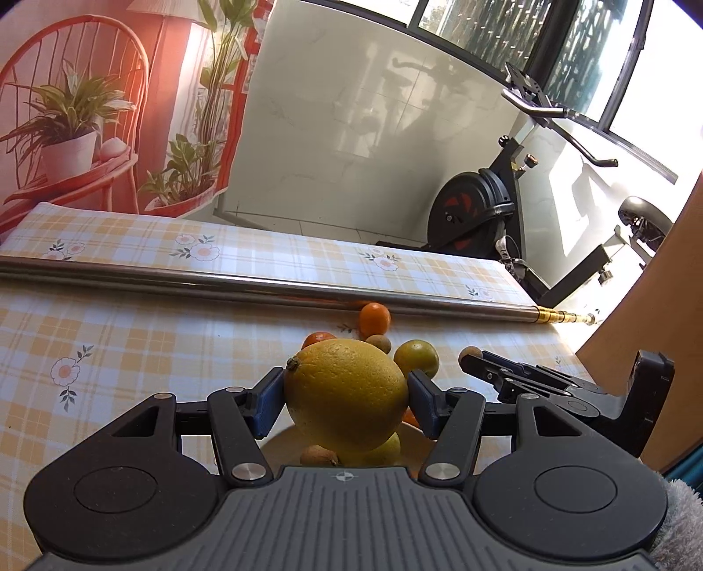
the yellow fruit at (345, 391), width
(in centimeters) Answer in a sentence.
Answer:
The real-world width of the yellow fruit at (345, 391) is close to 5.0 cm.
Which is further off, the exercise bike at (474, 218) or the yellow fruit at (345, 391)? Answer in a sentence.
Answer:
From the camera's viewpoint, the farther of the exercise bike at (474, 218) and the yellow fruit at (345, 391) is the exercise bike.
